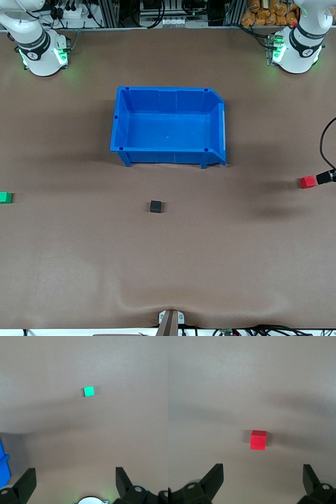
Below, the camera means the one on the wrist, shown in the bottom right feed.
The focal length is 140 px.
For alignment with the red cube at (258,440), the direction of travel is left.
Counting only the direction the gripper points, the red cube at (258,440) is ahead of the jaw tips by 5 in.
